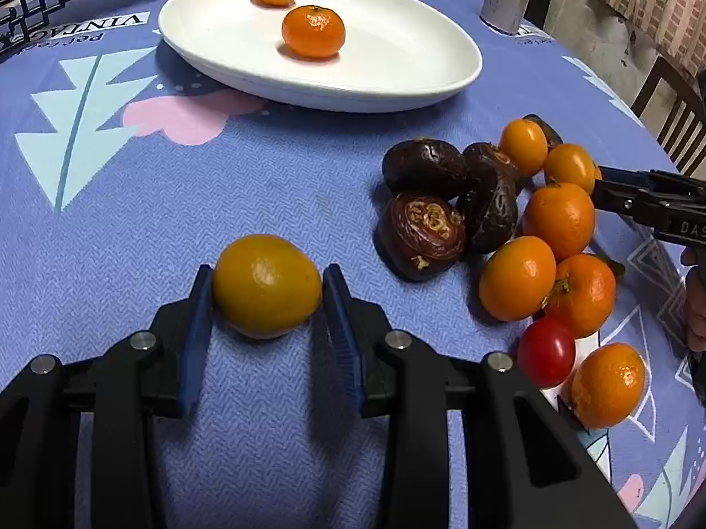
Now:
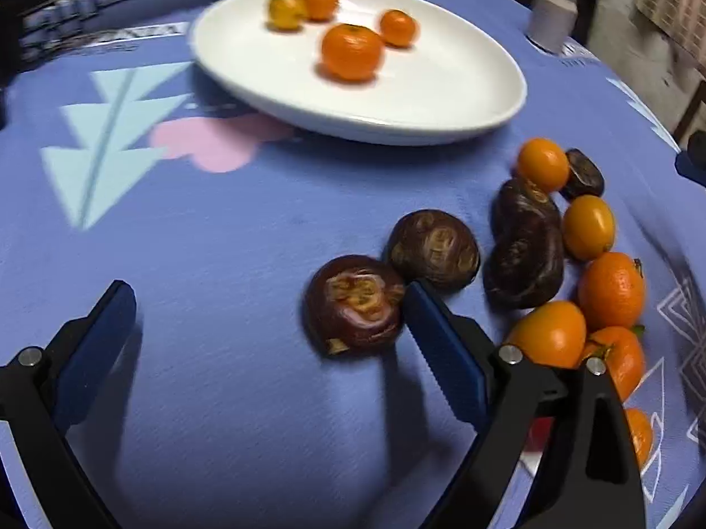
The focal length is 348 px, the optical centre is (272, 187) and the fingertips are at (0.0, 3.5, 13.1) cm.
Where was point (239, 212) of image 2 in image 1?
[213, 180]
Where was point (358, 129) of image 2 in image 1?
[325, 94]
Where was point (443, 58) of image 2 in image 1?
[401, 34]
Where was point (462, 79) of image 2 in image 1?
[419, 52]
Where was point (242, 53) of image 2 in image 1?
[207, 35]
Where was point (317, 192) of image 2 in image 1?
[288, 158]
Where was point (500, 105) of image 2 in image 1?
[456, 74]
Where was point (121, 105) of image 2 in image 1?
[90, 89]
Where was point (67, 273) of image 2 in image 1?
[47, 252]
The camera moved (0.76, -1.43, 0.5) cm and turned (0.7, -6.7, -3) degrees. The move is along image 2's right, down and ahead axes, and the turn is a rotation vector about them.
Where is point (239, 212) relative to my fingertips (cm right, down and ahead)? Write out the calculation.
Same point in image 1: (213, 180)
Lens distortion: small
Without the rotation = (213, 180) rotated by (-0.7, 6.7, 3) degrees = (255, 182)
Shift in y = 182 - 212 = -30 px
Pixels from centre = 182 - 187 = -5 px
Depth = (focal length * move down - pixels from centre * move ahead) / shift = (348 * (-1.43) - (-5) * 0.5) / (-30) = (-497.64 - (-2.5)) / (-30) = -495.14 / (-30) = 16.5 cm
Right of the camera = (x - centre x) * depth / focal length = (239 - 272) * 16.5 / 348 = -1.6 cm
Down from the camera = (y - centre y) * depth / focal length = (212 - 187) * 16.5 / 348 = 1.2 cm
From the fingertips = (right, down, depth) - fingertips = (-1.6, 1.2, 16.5) - (0.0, 3.5, 13.1) = (-1.6, -2.3, 3.4) cm
Would closing now pinch that exact spot? no
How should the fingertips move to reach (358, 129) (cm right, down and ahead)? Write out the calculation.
Same point in image 1: (325, 94)
Lens distortion: small
Without the rotation = (325, 94) rotated by (-0.7, 6.7, 3) degrees = (372, 100)
Shift in y = 100 - 129 = -29 px
Pixels from centre = 100 - 187 = -87 px
Depth = (focal length * move down - pixels from centre * move ahead) / shift = (348 * (-1.43) - (-87) * 0.5) / (-29) = (-497.64 - (-43.5)) / (-29) = -454.14 / (-29) = 15.7 cm
Right of the camera = (x - centre x) * depth / focal length = (358 - 272) * 15.7 / 348 = 3.9 cm
Down from the camera = (y - centre y) * depth / focal length = (129 - 187) * 15.7 / 348 = -2.6 cm
From the fingertips = (right, down, depth) - fingertips = (3.9, -2.6, 15.7) - (0.0, 3.5, 13.1) = (3.9, -6.1, 2.6) cm
Would closing now pinch that exact spot? no
